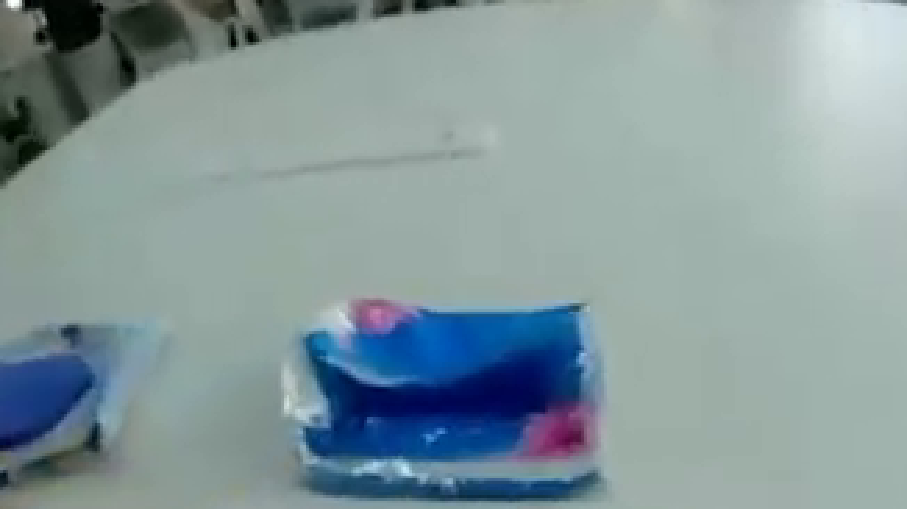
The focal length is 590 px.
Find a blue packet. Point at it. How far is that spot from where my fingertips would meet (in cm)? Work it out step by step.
Where the fingertips would meet: pixel (444, 506), depth: about 12.8 cm
Blue packet: pixel (474, 404), depth: about 24.7 cm
Forward = object depth - fingertip depth = 24.7 - 12.8 = 11.9 cm
Right of the fingertips: about 2.3 cm
Down from the fingertips: about 0.4 cm
Distance = sqrt(forward^2 + right^2 + down^2) = sqrt(11.9^2 + 2.3^2 + 0.4^2) = 12.1 cm
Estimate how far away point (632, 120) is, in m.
0.468
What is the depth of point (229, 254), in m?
0.420
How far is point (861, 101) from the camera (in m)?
0.427
